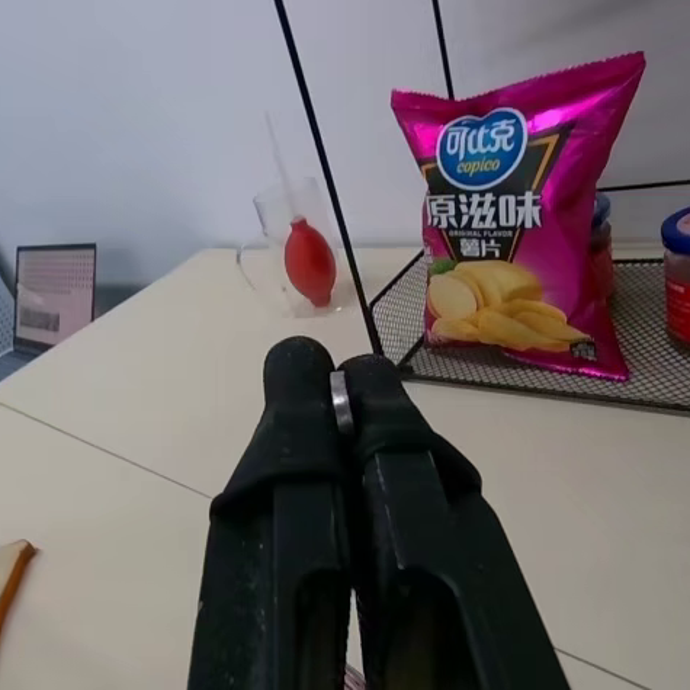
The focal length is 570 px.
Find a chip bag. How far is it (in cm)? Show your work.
Position in the image: (510, 159)
Endpoints: (504, 350), (518, 85)
Size in pixels = sqrt((518 - 504)^2 + (350 - 85)^2) = 265 px
Actual size ≈ 16.5 cm
Distance = focal length * actual size / size in pixels = 570 * 16.5 / 265 = 35.5 cm
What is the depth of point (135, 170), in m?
0.93
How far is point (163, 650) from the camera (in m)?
0.30
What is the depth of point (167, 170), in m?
0.88
